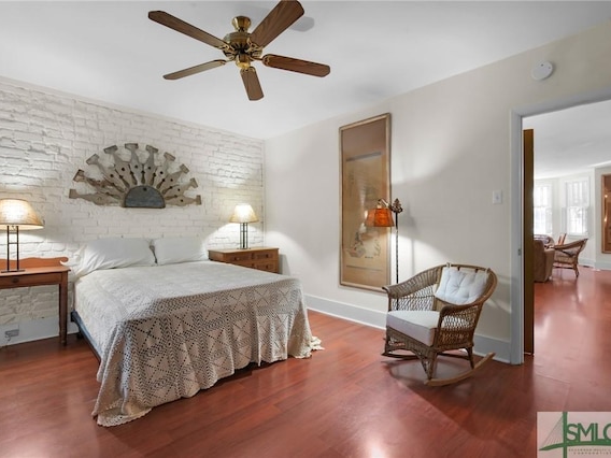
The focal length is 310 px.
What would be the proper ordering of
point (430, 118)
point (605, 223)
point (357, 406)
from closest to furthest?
point (357, 406) → point (430, 118) → point (605, 223)

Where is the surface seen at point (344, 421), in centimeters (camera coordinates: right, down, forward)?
(23, 114, 185)

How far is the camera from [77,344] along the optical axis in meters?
3.03

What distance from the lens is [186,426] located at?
5.96 ft

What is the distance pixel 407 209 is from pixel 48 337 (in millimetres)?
3938

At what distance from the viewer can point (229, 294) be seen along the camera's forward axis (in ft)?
7.80

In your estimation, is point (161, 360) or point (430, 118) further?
point (430, 118)

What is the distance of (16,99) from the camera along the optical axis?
120 inches

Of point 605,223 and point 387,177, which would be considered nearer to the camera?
point 387,177

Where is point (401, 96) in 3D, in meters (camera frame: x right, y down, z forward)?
(1.03, -1.42, 3.36)

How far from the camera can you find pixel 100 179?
11.6 feet

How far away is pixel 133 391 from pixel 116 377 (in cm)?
14

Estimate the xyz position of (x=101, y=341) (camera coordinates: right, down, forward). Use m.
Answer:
(-1.39, 0.77, 2.13)

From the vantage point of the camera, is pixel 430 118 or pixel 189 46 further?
pixel 430 118

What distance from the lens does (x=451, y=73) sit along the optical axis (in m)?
2.94

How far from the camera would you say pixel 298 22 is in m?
2.18

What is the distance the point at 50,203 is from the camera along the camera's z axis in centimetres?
322

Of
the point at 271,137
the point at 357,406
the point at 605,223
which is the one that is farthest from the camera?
the point at 605,223

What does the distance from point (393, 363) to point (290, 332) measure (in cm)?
90

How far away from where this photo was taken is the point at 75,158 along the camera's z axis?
3388 mm

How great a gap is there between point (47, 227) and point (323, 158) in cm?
320

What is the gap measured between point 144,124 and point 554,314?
564 centimetres

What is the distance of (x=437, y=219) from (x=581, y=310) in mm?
2769
